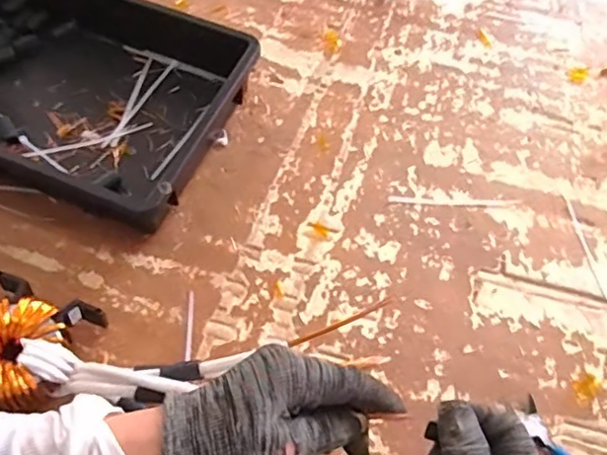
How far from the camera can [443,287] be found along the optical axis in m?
0.544

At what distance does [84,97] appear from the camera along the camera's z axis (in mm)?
647

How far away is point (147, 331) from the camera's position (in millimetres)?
504

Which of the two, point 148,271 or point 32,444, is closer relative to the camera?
point 32,444

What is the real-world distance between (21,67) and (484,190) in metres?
0.523

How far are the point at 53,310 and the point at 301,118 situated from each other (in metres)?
0.332

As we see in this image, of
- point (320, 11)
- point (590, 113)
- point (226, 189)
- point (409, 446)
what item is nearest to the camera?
point (409, 446)

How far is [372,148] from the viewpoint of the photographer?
63.4 centimetres

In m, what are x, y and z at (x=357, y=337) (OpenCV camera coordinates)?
(0.049, 0.100, 0.509)

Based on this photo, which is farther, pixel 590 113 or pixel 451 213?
pixel 590 113

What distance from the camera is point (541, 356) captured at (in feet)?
1.669

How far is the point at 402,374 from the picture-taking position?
490mm

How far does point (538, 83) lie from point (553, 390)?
380 mm

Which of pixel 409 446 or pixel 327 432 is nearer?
pixel 327 432

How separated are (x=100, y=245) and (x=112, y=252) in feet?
0.047

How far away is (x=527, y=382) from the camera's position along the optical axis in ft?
1.620

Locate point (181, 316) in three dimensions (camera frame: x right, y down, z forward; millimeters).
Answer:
(-111, 82, 512)

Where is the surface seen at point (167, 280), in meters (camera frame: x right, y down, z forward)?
(-0.128, 0.051, 0.534)

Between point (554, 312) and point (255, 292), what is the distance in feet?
0.926

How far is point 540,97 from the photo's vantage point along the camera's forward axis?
0.688 meters

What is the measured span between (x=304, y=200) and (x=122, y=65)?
267 millimetres

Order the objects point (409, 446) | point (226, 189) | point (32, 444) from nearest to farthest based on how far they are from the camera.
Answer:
1. point (32, 444)
2. point (409, 446)
3. point (226, 189)

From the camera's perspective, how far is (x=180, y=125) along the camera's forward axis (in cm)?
62.7
